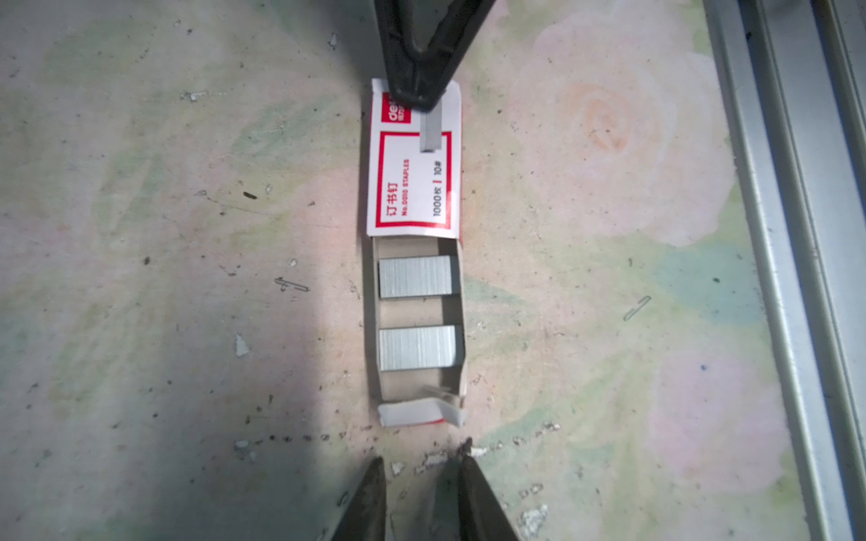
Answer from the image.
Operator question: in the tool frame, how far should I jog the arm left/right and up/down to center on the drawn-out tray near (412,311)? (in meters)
Move 0.002 m left and 0.035 m up.
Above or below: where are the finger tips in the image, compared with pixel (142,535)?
The finger tips appear above pixel (142,535) in the image.
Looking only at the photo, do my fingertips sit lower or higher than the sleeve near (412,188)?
In the photo, the fingertips appear lower than the sleeve near (412,188).
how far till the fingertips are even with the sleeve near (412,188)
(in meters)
The sleeve near (412,188): 0.040 m.
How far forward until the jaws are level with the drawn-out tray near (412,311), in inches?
1.2 in ahead.
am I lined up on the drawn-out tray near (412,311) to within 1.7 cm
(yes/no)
no
